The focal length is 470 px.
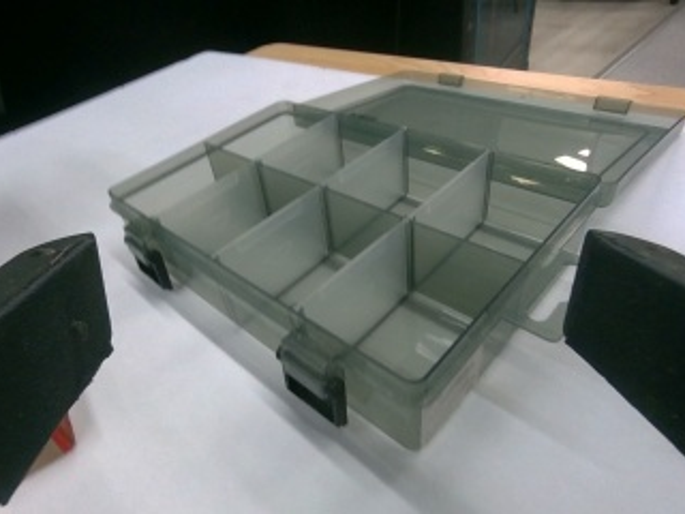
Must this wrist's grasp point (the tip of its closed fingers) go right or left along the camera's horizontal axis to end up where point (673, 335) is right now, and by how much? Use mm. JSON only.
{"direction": "right", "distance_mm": 45}

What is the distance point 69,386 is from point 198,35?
1072 mm

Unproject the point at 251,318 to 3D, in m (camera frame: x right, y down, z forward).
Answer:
(-0.036, 0.024, 0.181)

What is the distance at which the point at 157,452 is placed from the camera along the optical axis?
164 millimetres

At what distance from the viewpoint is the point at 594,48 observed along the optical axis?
2.32 meters

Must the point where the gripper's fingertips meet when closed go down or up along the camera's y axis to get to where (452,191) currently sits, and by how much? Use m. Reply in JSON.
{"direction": "up", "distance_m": 0.037}

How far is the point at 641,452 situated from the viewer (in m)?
0.15

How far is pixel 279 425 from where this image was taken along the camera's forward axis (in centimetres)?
16.8

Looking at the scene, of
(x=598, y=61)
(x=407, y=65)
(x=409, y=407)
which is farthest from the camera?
(x=598, y=61)

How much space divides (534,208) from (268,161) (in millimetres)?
134

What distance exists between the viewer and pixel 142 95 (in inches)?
19.07

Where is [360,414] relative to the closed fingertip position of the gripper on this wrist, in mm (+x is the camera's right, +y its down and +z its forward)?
(7, 47, 53)

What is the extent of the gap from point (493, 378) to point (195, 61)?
527 mm

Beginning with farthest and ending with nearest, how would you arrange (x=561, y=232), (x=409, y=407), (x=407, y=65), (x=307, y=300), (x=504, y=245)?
(x=407, y=65), (x=504, y=245), (x=561, y=232), (x=307, y=300), (x=409, y=407)

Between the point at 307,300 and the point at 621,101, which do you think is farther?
the point at 621,101

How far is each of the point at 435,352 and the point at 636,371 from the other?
115 mm

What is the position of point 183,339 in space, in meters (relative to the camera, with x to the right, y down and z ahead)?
(-0.073, 0.038, 0.206)

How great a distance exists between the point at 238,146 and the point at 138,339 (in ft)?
0.45

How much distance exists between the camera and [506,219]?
0.24 metres

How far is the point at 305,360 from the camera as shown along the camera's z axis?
15.1 centimetres

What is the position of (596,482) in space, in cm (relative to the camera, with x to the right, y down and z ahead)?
(7.6, 6.8, 14.5)

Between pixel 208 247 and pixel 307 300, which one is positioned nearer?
pixel 307 300

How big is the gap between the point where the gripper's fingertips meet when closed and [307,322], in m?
0.04

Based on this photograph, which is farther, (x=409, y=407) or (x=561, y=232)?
(x=561, y=232)

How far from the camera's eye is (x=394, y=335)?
0.638 feet

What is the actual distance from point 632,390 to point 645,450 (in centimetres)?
10.0

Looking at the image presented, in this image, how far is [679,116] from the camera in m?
0.29
